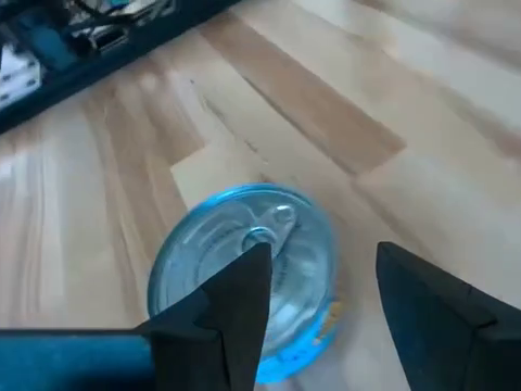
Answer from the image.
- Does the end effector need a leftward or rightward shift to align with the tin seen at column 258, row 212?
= left
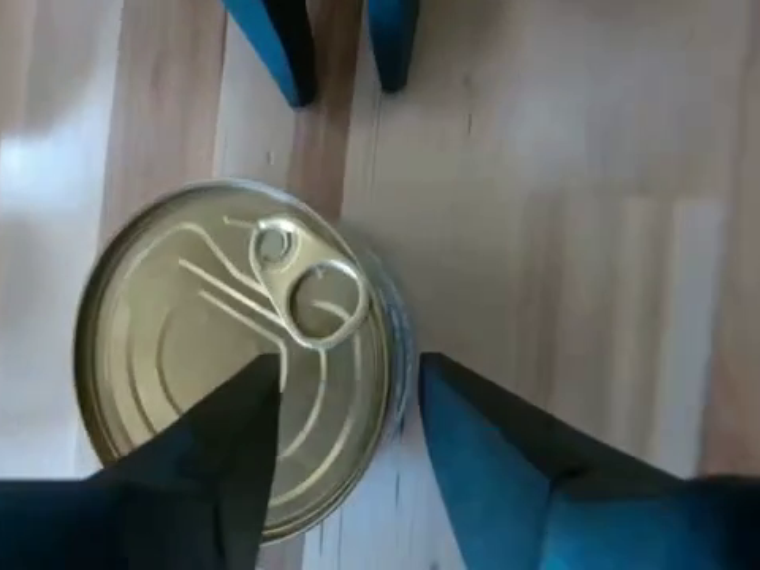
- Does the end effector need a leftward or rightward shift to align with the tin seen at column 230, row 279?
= left
